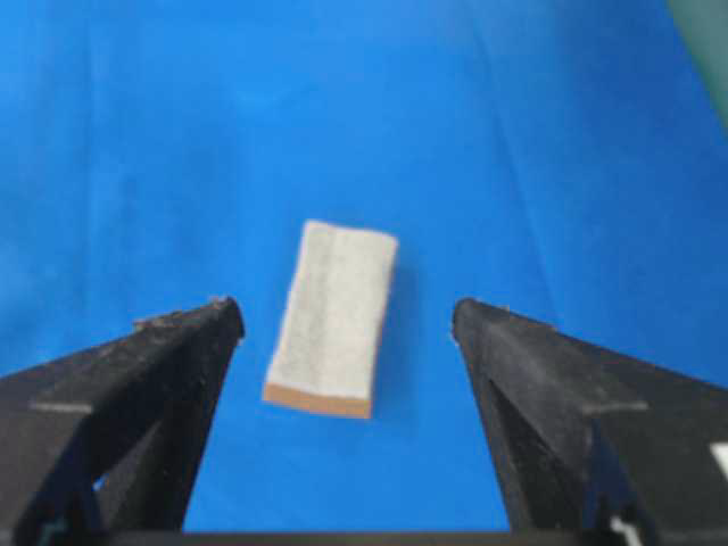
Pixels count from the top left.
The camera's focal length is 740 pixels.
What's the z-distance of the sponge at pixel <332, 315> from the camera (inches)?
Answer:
16.2
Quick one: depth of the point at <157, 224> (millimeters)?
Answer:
471
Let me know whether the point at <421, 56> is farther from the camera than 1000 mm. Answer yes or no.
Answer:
no
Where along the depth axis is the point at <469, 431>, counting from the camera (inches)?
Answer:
16.1
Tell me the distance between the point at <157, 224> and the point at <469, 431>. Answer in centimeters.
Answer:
23.2
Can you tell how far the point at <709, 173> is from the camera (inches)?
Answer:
20.3
